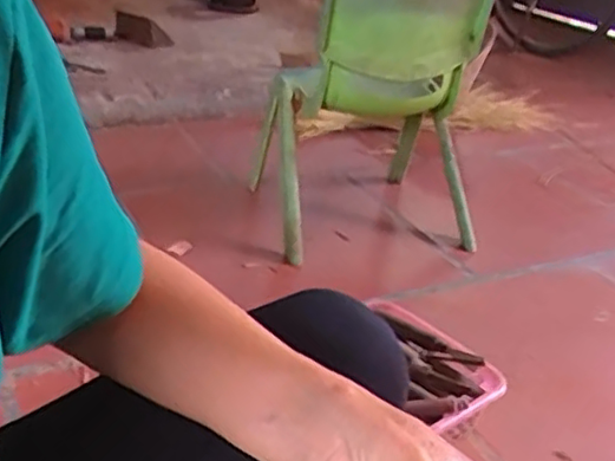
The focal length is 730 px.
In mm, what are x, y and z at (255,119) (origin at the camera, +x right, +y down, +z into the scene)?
(-129, -274, 1800)

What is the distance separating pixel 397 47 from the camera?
1.204 meters

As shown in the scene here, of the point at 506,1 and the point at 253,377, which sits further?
the point at 506,1

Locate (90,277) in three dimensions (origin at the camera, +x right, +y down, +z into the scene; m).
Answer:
(-0.107, 0.023, 0.361)

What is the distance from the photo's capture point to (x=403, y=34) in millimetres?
1196

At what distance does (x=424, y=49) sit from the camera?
1.200m

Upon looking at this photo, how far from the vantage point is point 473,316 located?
47.38 inches

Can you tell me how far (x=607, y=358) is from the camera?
1.127 m

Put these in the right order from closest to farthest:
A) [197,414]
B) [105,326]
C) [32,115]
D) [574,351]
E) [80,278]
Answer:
[32,115], [80,278], [197,414], [105,326], [574,351]

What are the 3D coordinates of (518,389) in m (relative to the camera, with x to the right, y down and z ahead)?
(0.315, 0.237, 1.085)

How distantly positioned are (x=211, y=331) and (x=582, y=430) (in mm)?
782

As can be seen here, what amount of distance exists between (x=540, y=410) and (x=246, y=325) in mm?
785

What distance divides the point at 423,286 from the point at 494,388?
0.395m

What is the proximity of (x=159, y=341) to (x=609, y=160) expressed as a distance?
1.742 meters

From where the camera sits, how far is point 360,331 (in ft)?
1.502

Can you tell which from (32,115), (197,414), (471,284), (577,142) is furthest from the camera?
(577,142)

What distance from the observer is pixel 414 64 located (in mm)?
1174

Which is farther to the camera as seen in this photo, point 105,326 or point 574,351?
point 574,351

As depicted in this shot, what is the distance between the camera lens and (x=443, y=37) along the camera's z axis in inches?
46.55

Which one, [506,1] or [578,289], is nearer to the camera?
[578,289]

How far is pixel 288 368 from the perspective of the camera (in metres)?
0.361

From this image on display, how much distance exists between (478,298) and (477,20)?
1.489ft

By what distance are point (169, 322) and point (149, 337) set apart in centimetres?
1.5
